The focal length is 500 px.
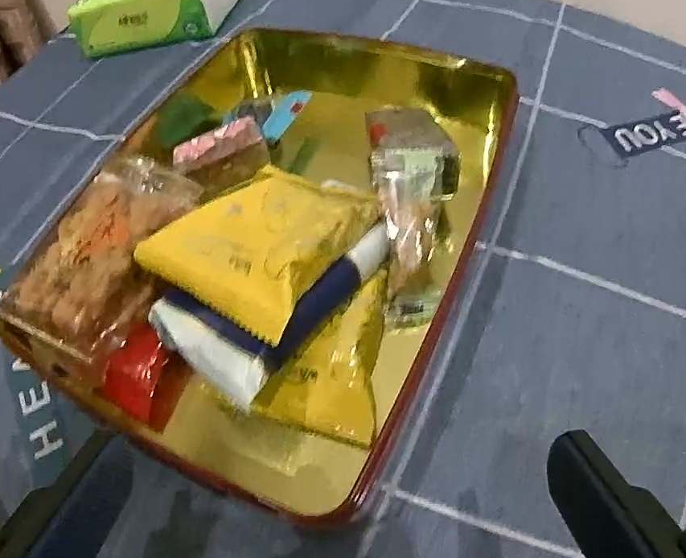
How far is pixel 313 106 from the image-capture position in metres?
0.30

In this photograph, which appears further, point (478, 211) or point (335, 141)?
point (335, 141)

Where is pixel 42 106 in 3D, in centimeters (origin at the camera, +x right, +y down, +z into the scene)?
(-26.5, -15.4, 36.0)

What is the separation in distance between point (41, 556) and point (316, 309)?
0.444 ft

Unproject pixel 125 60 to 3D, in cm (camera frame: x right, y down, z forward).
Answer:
(-19.2, -19.4, 37.7)

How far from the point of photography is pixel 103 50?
380 mm

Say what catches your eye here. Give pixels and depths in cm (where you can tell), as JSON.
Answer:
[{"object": "yellow packet", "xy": [253, 245], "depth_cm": 18.0}, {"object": "tin", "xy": [471, 196]}, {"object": "pink wrapped bar", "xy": [222, 142], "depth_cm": 24.6}, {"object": "small blue wrapper", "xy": [286, 115], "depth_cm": 26.8}, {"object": "clear crinkled packet", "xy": [411, 228]}, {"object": "red wrapper", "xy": [133, 378], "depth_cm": 19.2}]

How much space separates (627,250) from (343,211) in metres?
0.15

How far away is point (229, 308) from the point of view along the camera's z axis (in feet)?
0.55

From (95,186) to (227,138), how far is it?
75 mm

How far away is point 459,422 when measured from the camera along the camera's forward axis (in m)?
0.19

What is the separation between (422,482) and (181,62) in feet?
1.14

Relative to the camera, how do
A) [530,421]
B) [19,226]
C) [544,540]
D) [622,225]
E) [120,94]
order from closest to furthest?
[544,540], [530,421], [622,225], [19,226], [120,94]

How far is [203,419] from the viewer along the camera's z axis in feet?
0.65

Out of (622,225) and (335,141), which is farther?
(335,141)

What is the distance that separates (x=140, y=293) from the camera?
0.19 metres

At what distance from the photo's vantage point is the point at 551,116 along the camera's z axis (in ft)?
0.94

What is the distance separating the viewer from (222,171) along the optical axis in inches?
9.79
